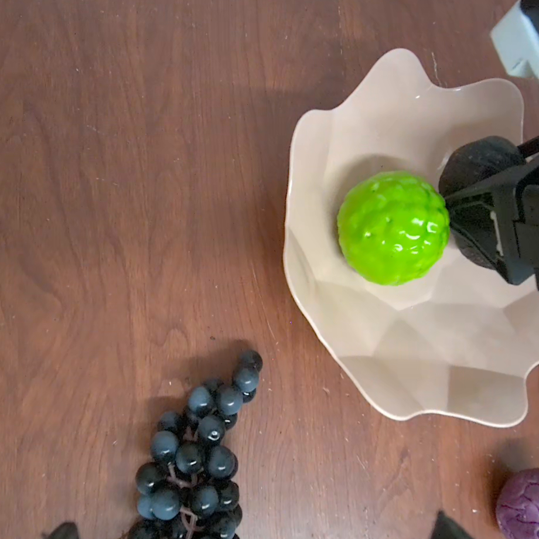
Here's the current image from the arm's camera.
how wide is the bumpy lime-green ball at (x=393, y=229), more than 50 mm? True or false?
True.

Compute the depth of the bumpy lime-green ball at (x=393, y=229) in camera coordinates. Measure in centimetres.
27.4 cm.

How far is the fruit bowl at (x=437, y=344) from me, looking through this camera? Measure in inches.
11.8 in.

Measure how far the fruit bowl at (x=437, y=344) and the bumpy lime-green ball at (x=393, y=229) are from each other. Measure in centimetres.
9.0 cm.

